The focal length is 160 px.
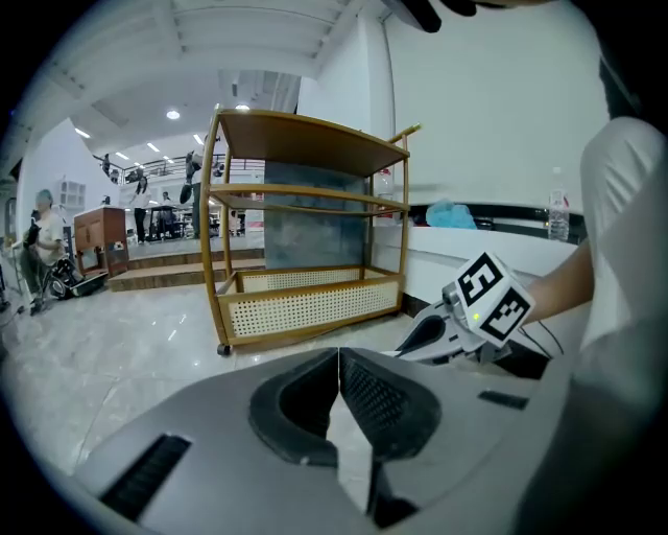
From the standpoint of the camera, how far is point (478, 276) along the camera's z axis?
13.8 cm

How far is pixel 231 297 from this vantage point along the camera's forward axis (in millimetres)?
356

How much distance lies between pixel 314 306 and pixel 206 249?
1.094ft

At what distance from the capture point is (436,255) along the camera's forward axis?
1.703ft

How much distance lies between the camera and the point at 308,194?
388mm

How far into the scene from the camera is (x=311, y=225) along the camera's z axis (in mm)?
705

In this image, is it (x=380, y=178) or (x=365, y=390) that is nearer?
(x=365, y=390)

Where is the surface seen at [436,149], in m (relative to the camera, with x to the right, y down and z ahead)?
(0.493, -0.570, 0.576)

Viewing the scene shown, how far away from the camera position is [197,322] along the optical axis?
1.705 ft

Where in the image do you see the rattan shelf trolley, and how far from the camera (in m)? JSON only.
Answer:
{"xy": [304, 304], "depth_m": 0.443}

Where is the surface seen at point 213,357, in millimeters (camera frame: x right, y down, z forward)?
(-364, 271, 365)

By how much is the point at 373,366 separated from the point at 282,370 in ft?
0.153

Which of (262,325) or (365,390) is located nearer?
(365,390)

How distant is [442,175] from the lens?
0.586 meters

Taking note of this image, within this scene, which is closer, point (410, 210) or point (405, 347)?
point (405, 347)

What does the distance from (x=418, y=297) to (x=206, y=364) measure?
2.561 ft

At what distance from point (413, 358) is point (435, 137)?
3.074 ft

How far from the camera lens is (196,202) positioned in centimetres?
197.8
